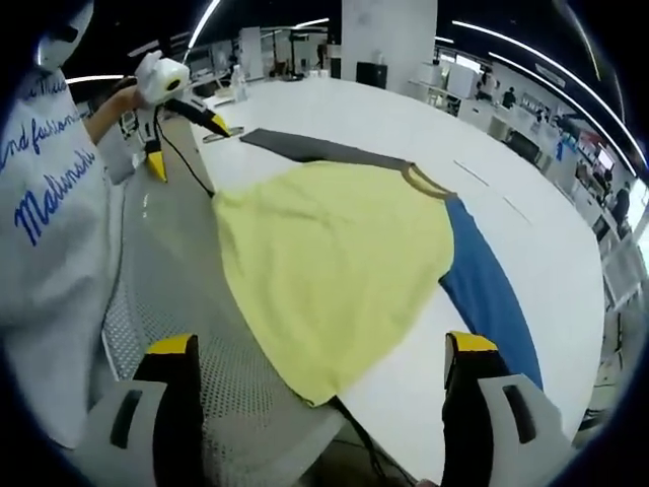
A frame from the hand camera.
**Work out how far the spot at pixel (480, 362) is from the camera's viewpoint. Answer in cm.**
6.4 cm

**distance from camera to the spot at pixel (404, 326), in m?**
0.222 m

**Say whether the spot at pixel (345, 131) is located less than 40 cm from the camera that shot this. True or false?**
false

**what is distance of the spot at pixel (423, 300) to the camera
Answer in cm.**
23.8 cm

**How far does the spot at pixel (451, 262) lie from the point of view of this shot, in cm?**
27.4 cm

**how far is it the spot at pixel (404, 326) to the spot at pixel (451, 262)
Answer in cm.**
12.9 cm

